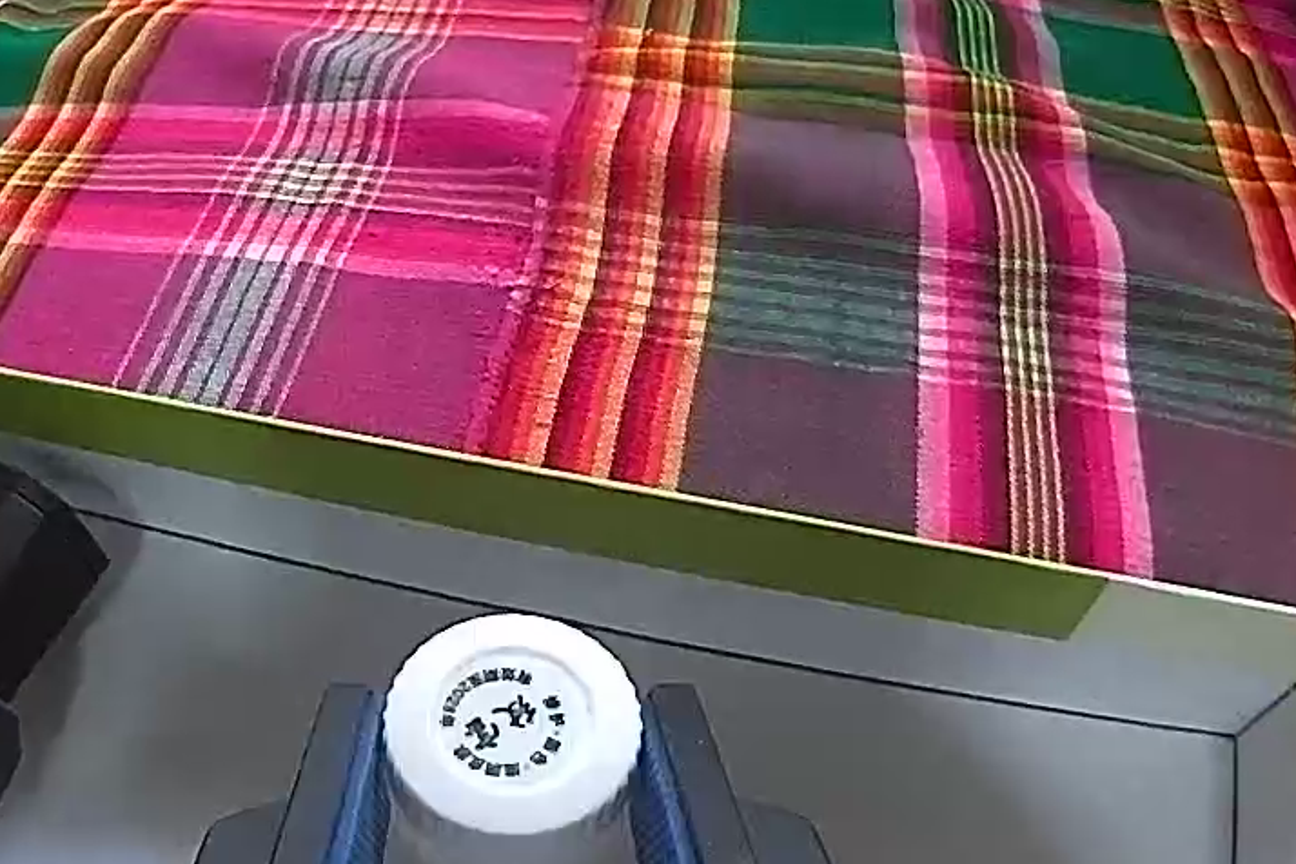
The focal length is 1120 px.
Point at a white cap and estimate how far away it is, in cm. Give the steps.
Pixel: (509, 726)
Opposite edges: (387, 755), (636, 755)
Apparent size = 636 - 387 = 249 px
Physical size ≈ 2.5 cm
Distance from the camera = focal length · physical size / apparent size = 1120 · 2.5 / 249 = 11.2 cm
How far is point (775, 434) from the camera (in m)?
0.168
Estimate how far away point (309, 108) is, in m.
0.222
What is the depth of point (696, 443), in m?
0.169
